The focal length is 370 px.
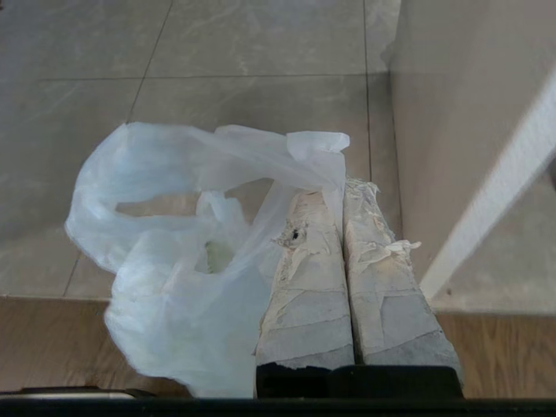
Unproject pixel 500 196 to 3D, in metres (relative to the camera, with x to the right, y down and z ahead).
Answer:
(0.211, -0.011, 0.339)

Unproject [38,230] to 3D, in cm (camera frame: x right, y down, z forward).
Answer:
(-51.5, 4.7, 83.8)

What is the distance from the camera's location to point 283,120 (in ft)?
3.004

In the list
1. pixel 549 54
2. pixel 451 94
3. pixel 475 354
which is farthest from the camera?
pixel 475 354

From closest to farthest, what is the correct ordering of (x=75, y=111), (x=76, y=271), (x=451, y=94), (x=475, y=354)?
1. (x=451, y=94)
2. (x=475, y=354)
3. (x=76, y=271)
4. (x=75, y=111)

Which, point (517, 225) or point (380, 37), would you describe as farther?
point (380, 37)

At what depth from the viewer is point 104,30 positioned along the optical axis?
1.175 metres

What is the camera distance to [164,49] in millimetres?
1098

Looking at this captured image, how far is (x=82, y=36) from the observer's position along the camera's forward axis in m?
1.172

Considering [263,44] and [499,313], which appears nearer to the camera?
[499,313]

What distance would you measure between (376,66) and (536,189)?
0.494 meters

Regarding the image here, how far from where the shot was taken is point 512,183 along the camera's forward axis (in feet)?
1.052

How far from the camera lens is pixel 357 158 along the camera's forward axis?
83.5cm

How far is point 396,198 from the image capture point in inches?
30.52

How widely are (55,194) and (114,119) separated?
238 mm

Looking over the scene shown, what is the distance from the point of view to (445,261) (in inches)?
19.35

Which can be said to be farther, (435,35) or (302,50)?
(302,50)

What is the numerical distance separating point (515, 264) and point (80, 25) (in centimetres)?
136.6

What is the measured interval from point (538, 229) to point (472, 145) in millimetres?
488

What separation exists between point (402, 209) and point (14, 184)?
0.885 m

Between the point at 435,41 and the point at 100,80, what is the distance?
90.8cm

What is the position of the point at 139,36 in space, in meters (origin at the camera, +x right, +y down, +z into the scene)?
(-0.409, -0.514, 1.141)

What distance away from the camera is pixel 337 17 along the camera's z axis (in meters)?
1.092
